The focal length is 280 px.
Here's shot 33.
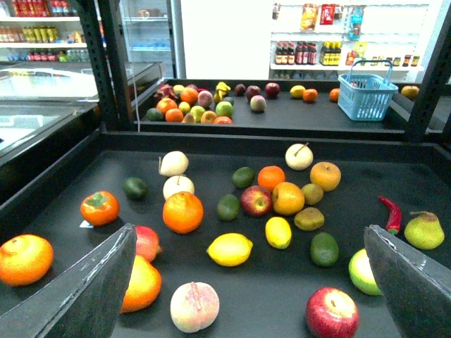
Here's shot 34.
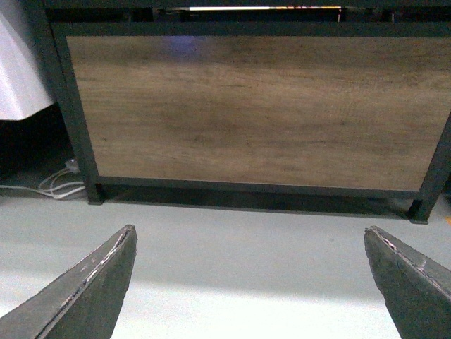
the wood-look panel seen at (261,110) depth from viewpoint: 726 millimeters
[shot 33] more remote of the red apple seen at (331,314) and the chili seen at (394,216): The chili
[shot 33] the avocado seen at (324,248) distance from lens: 614 millimeters
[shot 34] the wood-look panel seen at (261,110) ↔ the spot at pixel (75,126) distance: 520 millimeters
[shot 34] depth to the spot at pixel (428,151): 735 millimeters
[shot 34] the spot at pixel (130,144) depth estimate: 812 millimeters
